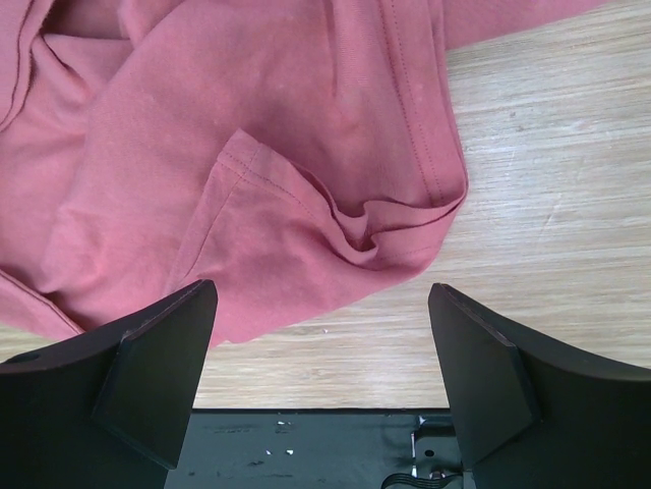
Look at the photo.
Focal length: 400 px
what is distance of the spot at pixel (473, 17) to the camera
[A] 18.4 centimeters
[B] 9.0 centimeters
Answer: A
For this image, determine the depth of the spot at pixel (144, 268).
[A] 103.5 centimeters
[B] 52.0 centimeters
[C] 26.1 centimeters
[D] 206.0 centimeters
Answer: C
Check whether the spot at pixel (508, 54) lies at a greater depth than the spot at pixel (99, 356).
[A] Yes
[B] No
Answer: A
The spot at pixel (472, 441) is how far from the camera?
[A] 10.6 centimeters
[B] 18.1 centimeters
Answer: A
Which is the more faraway one, the spot at pixel (496, 337) or the spot at pixel (444, 282)?
[A] the spot at pixel (444, 282)
[B] the spot at pixel (496, 337)
Answer: A
If I drew a straight line from the spot at pixel (496, 337) to the spot at pixel (444, 282), how long would it be?
[A] 42.0 centimeters
[B] 24.5 centimeters
[C] 8.3 centimeters
[D] 14.3 centimeters
Answer: D
